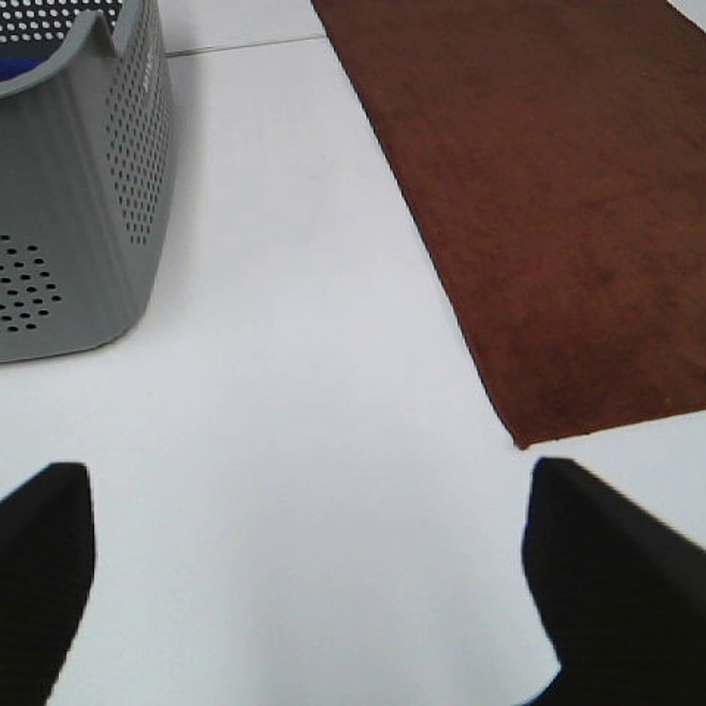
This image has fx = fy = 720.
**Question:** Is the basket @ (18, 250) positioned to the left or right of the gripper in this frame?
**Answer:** Left

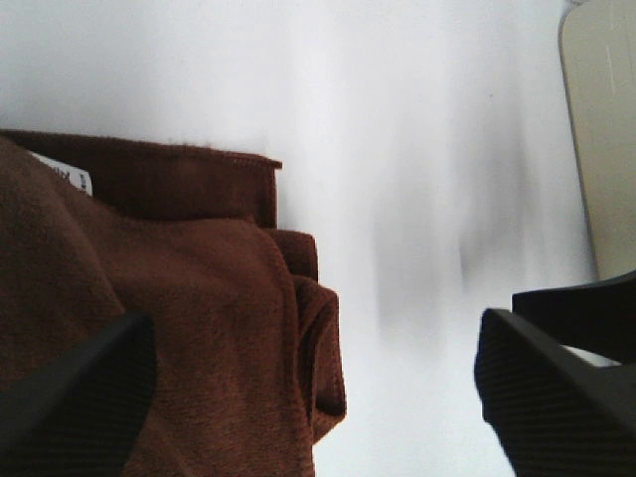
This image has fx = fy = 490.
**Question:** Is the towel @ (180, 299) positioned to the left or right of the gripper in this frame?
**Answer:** Left

